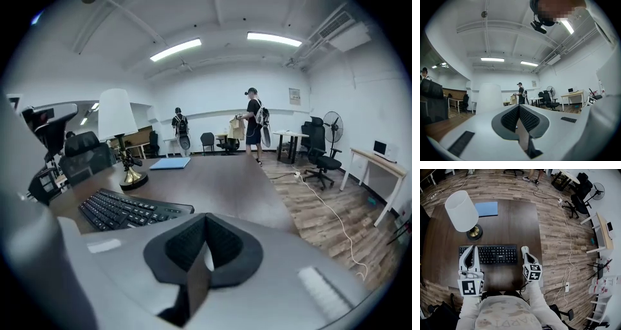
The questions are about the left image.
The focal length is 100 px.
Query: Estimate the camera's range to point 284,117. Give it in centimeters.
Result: 268.8 centimeters
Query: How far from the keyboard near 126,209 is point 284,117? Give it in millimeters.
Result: 4253 millimeters
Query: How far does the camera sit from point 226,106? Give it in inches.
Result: 117.1 inches
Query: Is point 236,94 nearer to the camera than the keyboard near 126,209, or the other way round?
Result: the keyboard near 126,209
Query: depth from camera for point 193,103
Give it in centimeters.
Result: 312.1 centimeters
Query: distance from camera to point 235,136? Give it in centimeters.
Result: 233.9 centimeters
